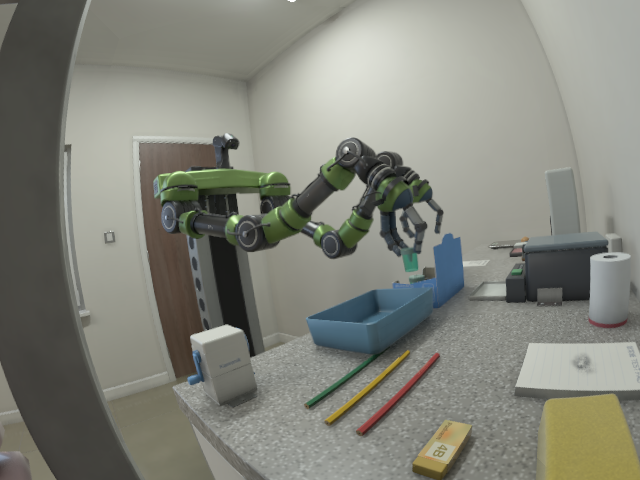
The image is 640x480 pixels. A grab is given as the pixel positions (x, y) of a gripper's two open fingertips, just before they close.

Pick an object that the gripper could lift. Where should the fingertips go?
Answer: [[368, 373], [400, 383]]

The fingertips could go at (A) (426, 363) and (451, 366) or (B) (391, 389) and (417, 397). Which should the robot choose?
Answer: B

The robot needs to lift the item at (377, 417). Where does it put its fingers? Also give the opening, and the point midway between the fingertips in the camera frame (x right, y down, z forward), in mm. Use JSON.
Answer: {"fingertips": [[386, 389], [422, 396]], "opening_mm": 44, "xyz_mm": [91, 165, 283]}

